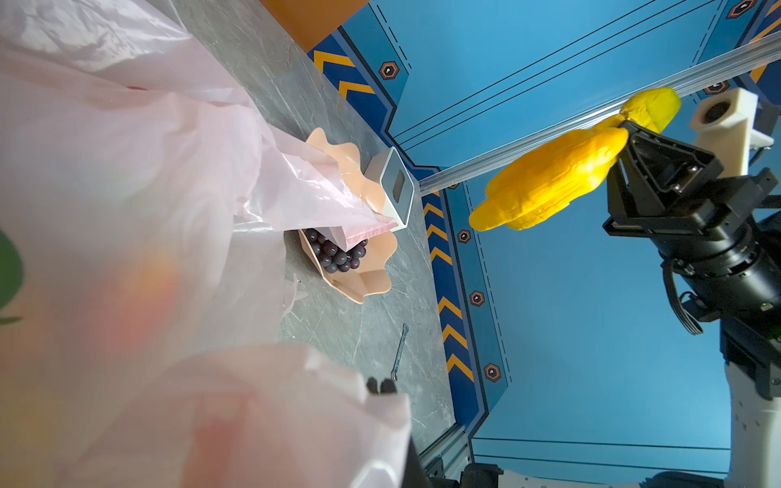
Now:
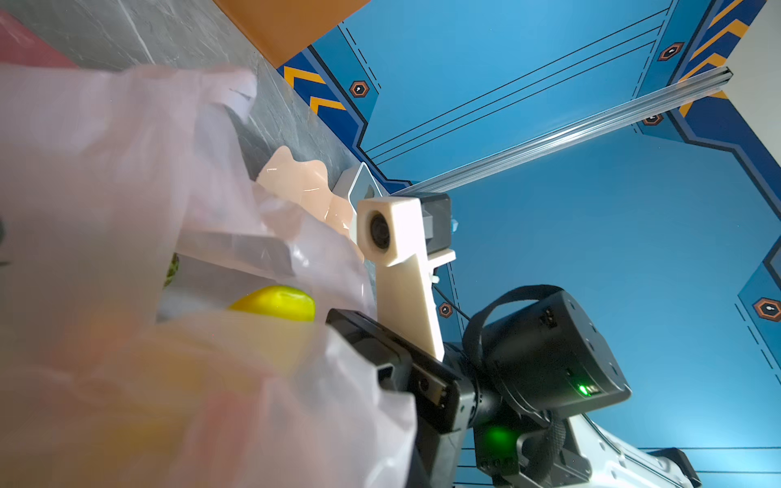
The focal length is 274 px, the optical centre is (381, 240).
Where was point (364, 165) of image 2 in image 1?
[394, 149]
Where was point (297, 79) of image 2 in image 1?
[326, 63]
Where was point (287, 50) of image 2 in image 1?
[317, 32]
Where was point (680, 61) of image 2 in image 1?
[753, 17]
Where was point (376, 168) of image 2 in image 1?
[404, 153]
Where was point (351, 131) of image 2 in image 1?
[379, 116]
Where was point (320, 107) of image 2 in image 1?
[349, 92]
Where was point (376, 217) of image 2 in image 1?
moved
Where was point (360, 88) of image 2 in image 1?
[390, 69]
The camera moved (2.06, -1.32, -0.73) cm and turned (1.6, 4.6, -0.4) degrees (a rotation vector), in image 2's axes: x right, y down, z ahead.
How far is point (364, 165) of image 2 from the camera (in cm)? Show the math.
Match in image 1: (394, 149)
Lens distortion: small
Corrected for the turn = (394, 149) rotated by (-1.6, -4.6, 0.4) degrees = (373, 157)
Shift in x = 373 - 364 = 9 px, too small to triangulate
Depth ≈ 67.1 cm
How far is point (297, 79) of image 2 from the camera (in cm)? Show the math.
Match in image 1: (326, 63)
Lens distortion: small, but non-square pixels can throw off triangulation
Depth ≈ 60.8 cm
